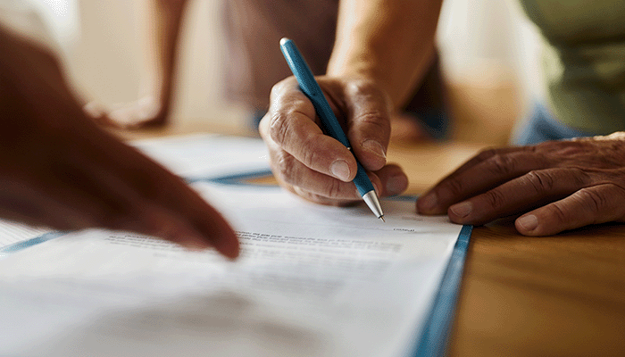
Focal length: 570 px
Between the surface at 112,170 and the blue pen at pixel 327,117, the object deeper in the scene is the blue pen at pixel 327,117.
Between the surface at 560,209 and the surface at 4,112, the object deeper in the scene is the surface at 560,209.
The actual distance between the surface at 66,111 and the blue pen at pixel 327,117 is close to 18.0 centimetres.
